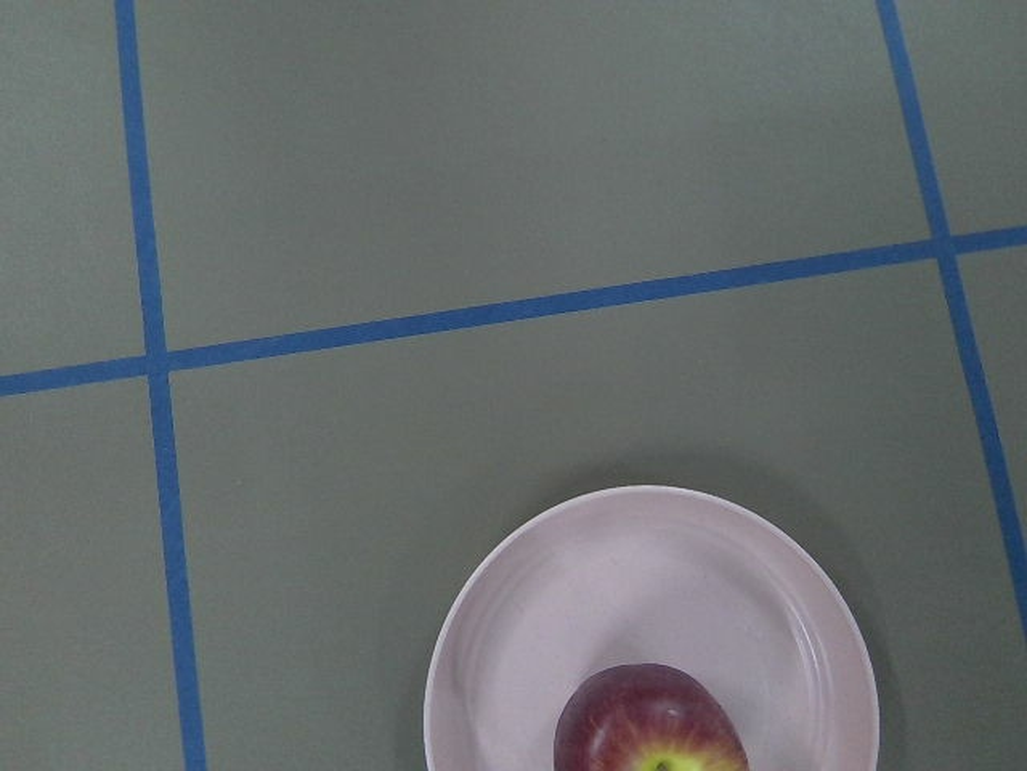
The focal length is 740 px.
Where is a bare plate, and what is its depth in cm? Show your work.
Position in the image: (671, 577)
Edge pixels: (442, 628), (857, 628)
Apparent span = 857 − 442 = 415 px
Physical span ≈ 18.5 cm
Depth = focal length × physical span ÷ apparent span = 740 × 18.5 ÷ 415 = 33.0 cm
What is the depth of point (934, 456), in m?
0.367
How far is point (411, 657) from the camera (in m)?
0.352
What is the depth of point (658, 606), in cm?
35.1
